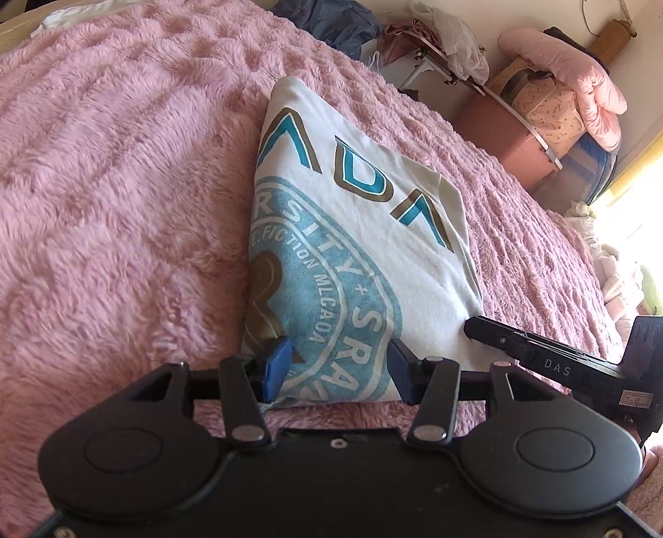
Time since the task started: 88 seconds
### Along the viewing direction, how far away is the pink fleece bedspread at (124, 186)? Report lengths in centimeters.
14.9 cm

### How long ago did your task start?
88 seconds ago

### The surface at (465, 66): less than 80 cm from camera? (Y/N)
N

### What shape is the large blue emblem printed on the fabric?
Round, like a circular seal

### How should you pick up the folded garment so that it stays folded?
Grip all its layers together, gently

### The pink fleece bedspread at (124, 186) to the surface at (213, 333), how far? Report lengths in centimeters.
10.7 cm

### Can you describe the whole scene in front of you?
A folded white shirt with blue and brown printing lies on a fluffy pink cover, just beyond your black gripper. Behind it, bags, bundled fabric and other belongings are piled up against the wall. Bright light comes in from the right side.

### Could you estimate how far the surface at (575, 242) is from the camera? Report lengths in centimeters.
112.3 cm

